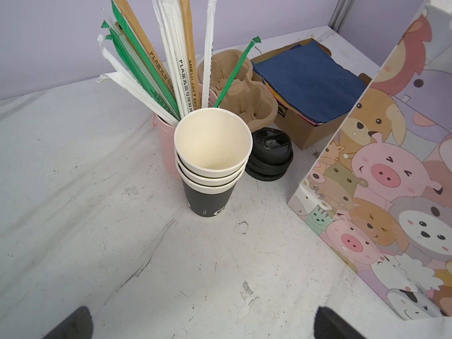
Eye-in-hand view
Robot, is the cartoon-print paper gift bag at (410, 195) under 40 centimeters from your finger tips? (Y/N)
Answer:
Y
